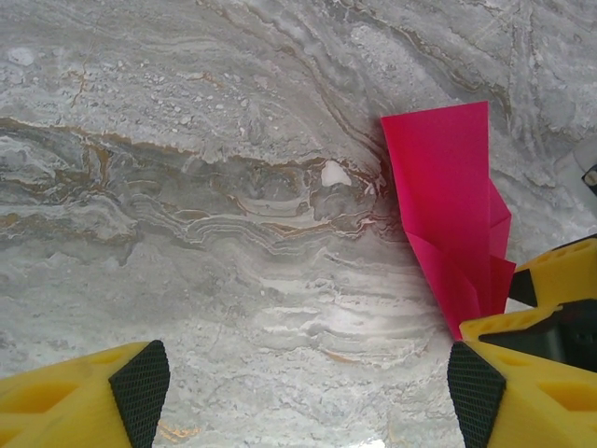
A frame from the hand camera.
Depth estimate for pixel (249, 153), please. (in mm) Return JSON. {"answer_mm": 219}
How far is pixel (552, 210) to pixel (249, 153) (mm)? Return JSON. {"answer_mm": 274}
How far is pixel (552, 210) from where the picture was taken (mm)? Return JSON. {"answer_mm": 320}
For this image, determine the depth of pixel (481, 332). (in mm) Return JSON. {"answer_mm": 187}
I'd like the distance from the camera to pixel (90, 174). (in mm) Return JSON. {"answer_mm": 183}
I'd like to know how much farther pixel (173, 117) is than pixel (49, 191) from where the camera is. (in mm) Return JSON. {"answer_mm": 32}
